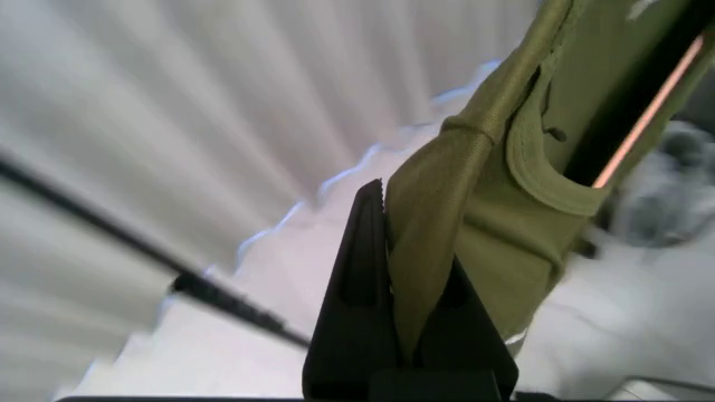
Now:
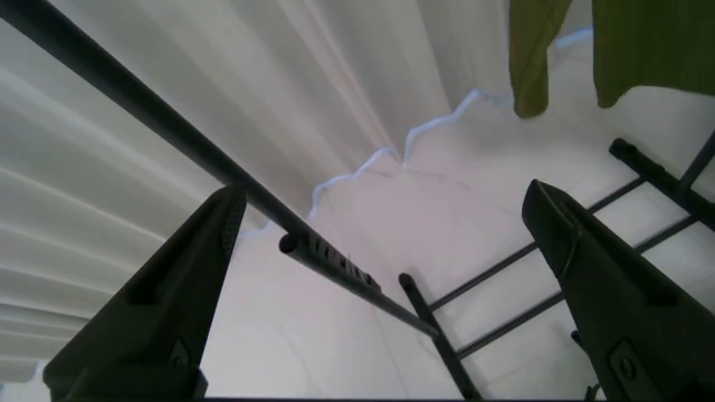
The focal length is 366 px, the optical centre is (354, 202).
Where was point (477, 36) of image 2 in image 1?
[365, 100]
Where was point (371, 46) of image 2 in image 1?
[273, 114]
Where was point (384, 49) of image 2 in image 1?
[286, 116]
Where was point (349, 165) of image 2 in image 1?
[269, 220]
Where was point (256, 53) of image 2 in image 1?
[166, 128]
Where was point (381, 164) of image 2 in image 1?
[299, 216]
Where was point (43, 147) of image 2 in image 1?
out of view
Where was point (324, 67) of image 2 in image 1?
[232, 135]
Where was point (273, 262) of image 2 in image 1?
[201, 323]
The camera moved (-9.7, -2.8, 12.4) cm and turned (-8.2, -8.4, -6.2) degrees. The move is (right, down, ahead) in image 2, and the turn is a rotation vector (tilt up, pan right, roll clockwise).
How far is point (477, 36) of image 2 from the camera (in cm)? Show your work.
In image 1: (365, 100)
Lens distortion: small
With the camera's turn undone = (365, 100) rotated by (8.2, 8.4, 6.2) degrees = (436, 43)
Parallax in x = 436 − 477 = -41 px
Pixels from centre = 436 − 354 = 82 px
Depth = (focal length × move right − pixels from centre × move ahead) ÷ parallax = (366 × (-9.7) − 82 × 12.4) ÷ (-41) = (-3550.2 − 1016.8) ÷ (-41) = -4567 ÷ (-41) = 111.4 cm
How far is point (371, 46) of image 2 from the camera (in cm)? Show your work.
In image 1: (273, 114)
Lens distortion: small
With the camera's turn undone = (273, 114) rotated by (8.2, 8.4, 6.2) degrees = (338, 53)
Parallax in x = 338 − 371 = -33 px
Pixels from centre = 338 − 354 = -16 px
Depth = (focal length × move right − pixels from centre × move ahead) ÷ parallax = (366 × (-9.7) − (-16) × 12.4) ÷ (-33) = (-3550.2 − (-198.4)) ÷ (-33) = -3351.8 ÷ (-33) = 101.6 cm
